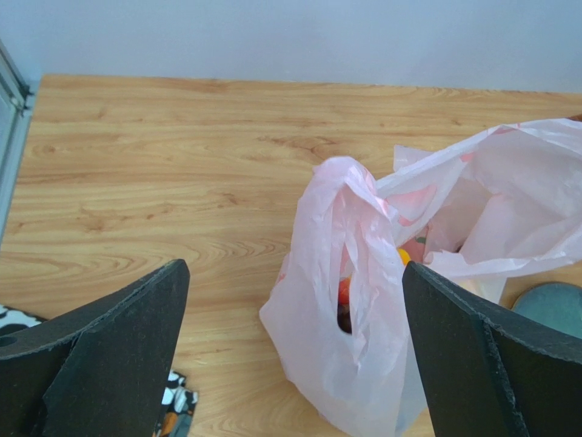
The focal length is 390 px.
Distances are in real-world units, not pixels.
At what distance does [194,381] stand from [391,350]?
0.28 m

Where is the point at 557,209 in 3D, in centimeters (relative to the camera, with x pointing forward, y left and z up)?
(39.6, -27.4, 1.0)

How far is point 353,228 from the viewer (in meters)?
0.24

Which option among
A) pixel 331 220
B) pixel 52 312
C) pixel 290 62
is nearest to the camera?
pixel 331 220

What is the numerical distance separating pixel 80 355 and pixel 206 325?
1.398 ft

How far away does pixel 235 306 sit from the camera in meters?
0.50

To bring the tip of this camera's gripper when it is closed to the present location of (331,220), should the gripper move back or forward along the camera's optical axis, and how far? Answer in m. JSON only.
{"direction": "forward", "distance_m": 0.084}

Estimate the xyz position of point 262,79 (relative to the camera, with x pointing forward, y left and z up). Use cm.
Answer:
(69.4, 4.9, 24.4)

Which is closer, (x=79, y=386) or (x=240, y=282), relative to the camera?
(x=79, y=386)

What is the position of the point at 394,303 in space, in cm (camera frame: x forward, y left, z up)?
(24.9, -6.6, -5.4)

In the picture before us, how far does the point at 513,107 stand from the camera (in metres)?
0.76

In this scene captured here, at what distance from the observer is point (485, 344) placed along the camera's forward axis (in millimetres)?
84

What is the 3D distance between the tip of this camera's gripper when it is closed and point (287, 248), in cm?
40.0

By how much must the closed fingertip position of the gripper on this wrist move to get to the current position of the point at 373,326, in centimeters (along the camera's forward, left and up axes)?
(10.8, -5.2, -5.0)

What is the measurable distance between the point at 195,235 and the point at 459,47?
552mm

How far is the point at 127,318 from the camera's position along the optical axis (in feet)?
0.31

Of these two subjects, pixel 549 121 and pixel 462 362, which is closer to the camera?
pixel 462 362

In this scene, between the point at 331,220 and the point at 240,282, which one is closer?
the point at 331,220

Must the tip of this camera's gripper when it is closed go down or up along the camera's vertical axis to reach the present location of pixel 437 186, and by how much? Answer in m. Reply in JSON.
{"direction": "up", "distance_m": 0.050}

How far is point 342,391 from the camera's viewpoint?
279 millimetres

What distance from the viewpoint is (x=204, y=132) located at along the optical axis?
24.51 inches

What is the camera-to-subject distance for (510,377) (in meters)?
0.07

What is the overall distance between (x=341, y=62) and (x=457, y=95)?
24.5 cm

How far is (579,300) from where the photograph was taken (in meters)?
0.55

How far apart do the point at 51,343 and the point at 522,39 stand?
0.83 m

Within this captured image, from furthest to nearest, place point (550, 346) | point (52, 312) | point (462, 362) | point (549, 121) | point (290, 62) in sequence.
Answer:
point (290, 62)
point (52, 312)
point (549, 121)
point (462, 362)
point (550, 346)

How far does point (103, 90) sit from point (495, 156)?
57.9 cm
